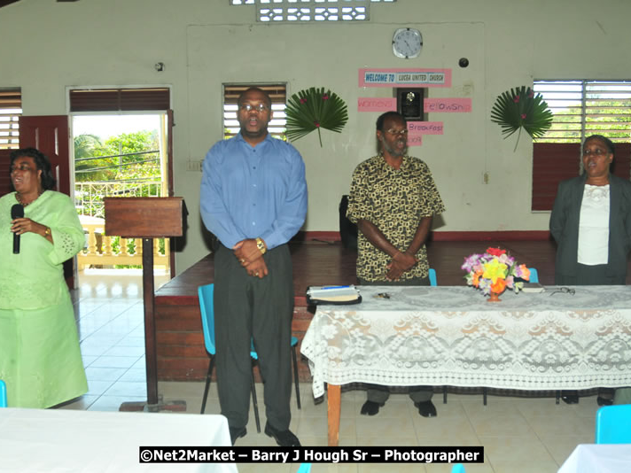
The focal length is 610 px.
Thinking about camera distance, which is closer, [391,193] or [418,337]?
[418,337]

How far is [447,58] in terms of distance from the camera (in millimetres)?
7992

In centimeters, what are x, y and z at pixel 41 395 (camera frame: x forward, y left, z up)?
(319, 146, -85)

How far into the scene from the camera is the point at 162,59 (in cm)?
802

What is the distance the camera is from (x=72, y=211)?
326cm

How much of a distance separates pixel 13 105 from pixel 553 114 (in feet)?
23.9

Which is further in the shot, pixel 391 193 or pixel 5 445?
pixel 391 193

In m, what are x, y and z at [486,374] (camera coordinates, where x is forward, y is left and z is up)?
(2.89, -0.81, -0.65)

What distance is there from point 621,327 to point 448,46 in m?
5.90

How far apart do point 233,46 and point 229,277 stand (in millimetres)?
5727

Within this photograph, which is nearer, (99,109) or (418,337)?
(418,337)

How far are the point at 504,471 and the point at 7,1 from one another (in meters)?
8.24

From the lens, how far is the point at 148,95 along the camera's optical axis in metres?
8.08

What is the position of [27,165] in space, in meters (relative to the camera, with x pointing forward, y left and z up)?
(3.09, 1.48, 0.37)

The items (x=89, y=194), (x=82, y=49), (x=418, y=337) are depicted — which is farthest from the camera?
(x=89, y=194)

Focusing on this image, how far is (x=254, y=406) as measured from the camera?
3.33 meters

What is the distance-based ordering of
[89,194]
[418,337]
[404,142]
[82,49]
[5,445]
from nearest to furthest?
1. [5,445]
2. [418,337]
3. [404,142]
4. [82,49]
5. [89,194]

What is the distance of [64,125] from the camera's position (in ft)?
26.2

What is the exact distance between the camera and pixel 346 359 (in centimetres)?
290

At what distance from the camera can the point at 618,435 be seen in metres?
1.68

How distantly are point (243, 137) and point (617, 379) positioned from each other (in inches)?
84.6

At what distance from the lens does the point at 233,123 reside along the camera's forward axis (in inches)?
320

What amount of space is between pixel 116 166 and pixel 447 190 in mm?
6465
